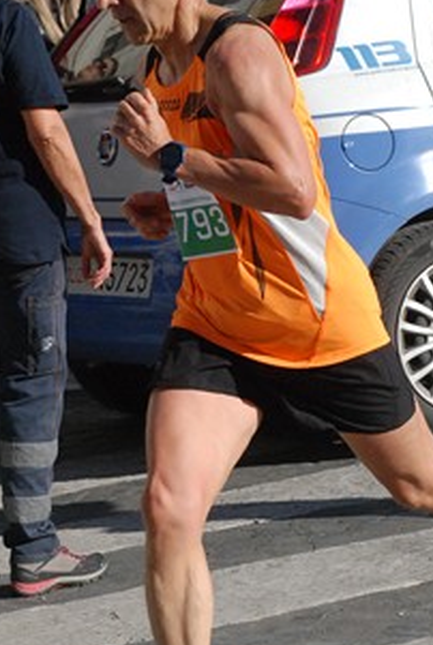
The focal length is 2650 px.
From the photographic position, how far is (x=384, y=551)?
685 centimetres

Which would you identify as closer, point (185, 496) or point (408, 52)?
point (185, 496)

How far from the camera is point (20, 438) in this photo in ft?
22.6

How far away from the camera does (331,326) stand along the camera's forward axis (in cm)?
514

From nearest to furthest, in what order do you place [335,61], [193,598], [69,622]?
[193,598] → [69,622] → [335,61]

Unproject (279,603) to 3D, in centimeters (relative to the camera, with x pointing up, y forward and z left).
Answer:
(-68, 647, -15)

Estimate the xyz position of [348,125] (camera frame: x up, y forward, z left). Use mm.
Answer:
(578, 7749, -387)

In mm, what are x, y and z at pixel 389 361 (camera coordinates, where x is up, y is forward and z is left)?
(-76, 5214, -340)

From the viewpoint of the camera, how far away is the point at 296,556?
692cm

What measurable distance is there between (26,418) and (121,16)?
2.02m

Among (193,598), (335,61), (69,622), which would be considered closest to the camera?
(193,598)

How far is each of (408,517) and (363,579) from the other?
0.63 m

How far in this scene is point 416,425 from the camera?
523 centimetres

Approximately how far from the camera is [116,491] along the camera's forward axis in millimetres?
7932

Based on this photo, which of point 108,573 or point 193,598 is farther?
point 108,573

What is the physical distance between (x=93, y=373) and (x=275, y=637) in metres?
2.93

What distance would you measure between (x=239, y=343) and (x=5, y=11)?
1811 mm

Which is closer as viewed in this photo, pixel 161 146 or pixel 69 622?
pixel 161 146

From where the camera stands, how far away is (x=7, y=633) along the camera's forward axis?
6.48 m

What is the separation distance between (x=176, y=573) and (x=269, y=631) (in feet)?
4.44

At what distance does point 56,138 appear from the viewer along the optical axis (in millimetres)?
6697

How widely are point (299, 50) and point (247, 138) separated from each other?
2.88 meters

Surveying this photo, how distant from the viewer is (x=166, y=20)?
16.6ft
